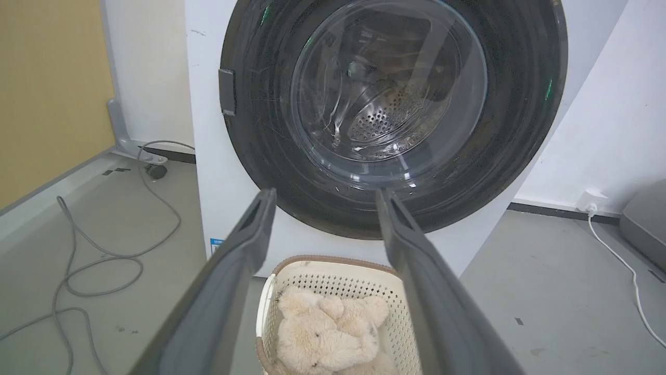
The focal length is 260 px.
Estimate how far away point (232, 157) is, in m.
0.453
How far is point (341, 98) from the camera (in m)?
0.458
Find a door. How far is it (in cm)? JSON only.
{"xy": [520, 104], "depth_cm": 38.2}
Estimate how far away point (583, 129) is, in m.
0.990
